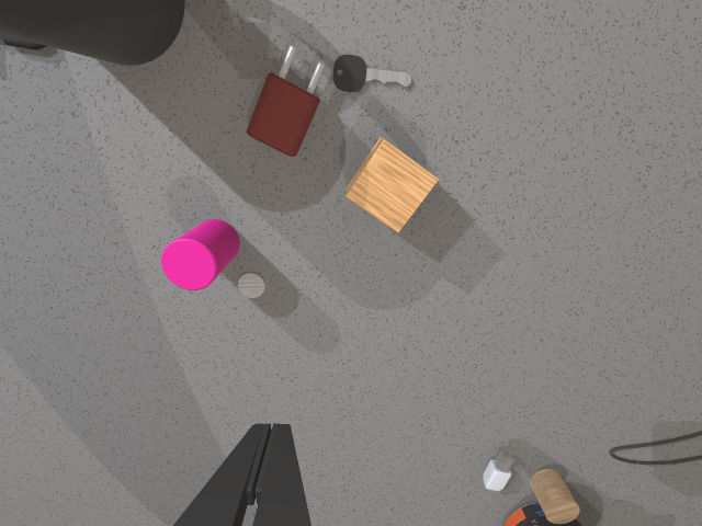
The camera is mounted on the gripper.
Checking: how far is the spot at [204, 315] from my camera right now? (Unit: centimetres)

30 cm.

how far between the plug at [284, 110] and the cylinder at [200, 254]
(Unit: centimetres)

10 cm.

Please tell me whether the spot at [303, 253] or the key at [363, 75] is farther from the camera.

The spot at [303, 253].

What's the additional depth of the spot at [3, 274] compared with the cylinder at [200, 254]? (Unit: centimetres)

6 cm.

